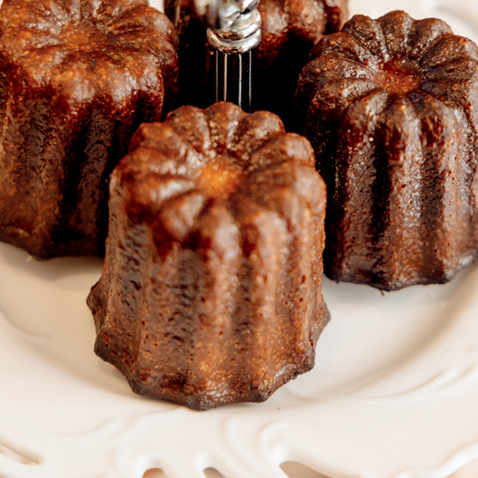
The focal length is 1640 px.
> Check whether the distance from the camera to the canelé pastry located at (211, 259) exceeds 20 cm. Format: JSON
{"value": true}
> How far are the canelé pastry located at (211, 259) and the spot at pixel (364, 217) from each other in cm? Round it. Format: JSON
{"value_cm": 6}
> The spot at pixel (384, 61) is how far from the spot at pixel (149, 89) in cm? Round it. Format: JSON
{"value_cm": 6}
> please estimate depth for the spot at pixel (395, 226)
Use cm. Round it. Format: JSON
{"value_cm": 39}
> distance from camera to the spot at pixel (364, 217) in cm? Round it. Format: JSON
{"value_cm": 39}
> Say whether the spot at pixel (384, 61) is located less than 21 cm from the camera that shot this. Format: JSON
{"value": false}
> Guess how far the spot at pixel (149, 89) is from the lens. Use cm. Round it. Format: JSON
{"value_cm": 38}
